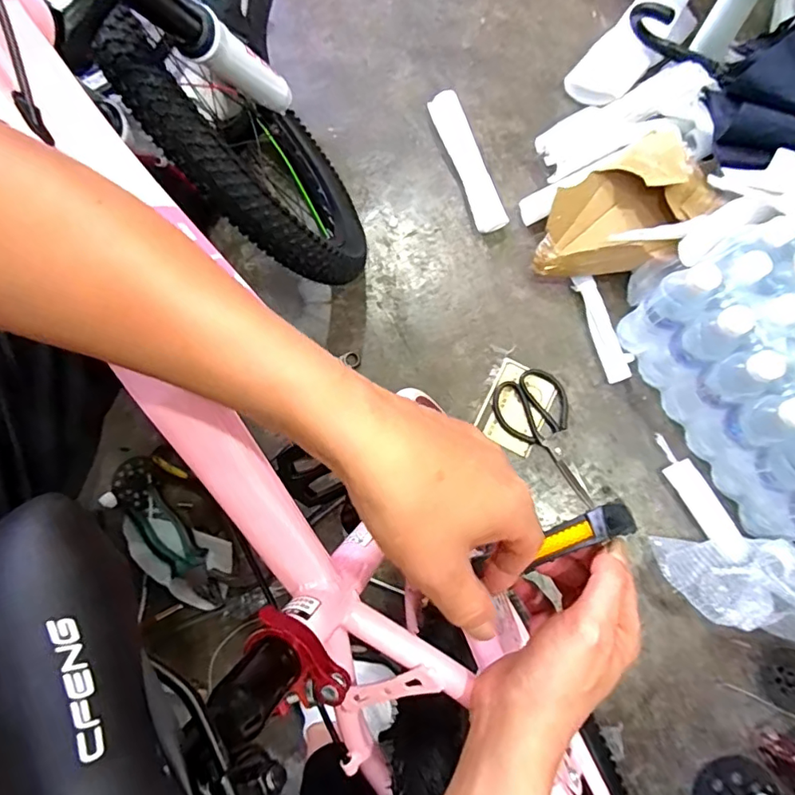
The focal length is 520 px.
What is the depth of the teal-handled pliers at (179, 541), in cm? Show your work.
Opposite edges: (132, 509), (210, 611)
Real size across the view ≈ 18.0 cm
Size in the image = √((210 - 132)² + (611 - 509)²) = 128 px
Depth = focal length · real size / size in the image = 520 · 18.0 / 128 = 73.1 cm
